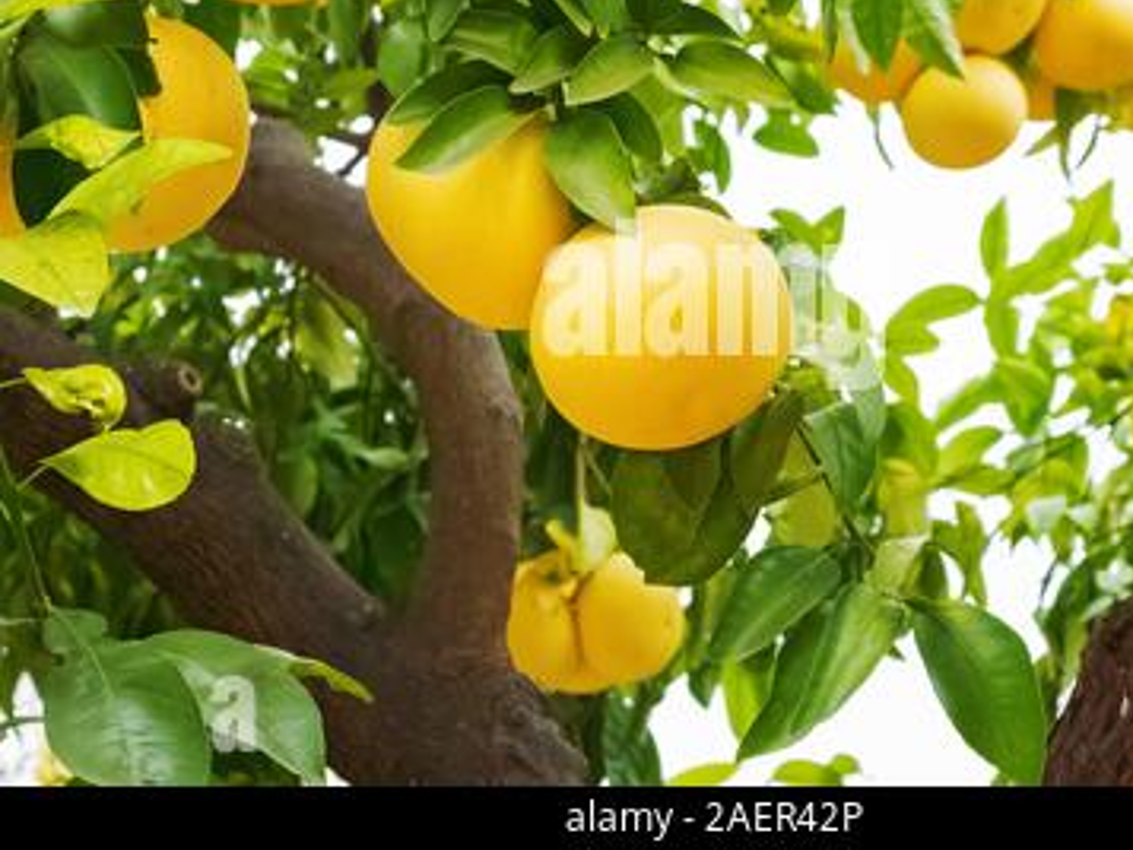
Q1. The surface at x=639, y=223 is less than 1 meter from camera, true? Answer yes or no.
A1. no

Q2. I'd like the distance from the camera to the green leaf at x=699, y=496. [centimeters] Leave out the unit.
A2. 191.7

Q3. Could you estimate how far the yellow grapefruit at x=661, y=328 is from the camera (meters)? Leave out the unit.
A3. 1.747

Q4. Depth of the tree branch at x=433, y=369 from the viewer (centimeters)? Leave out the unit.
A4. 278.7

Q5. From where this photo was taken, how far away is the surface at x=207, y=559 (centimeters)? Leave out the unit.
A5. 272.2

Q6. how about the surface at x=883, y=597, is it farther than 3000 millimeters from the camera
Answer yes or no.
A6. no

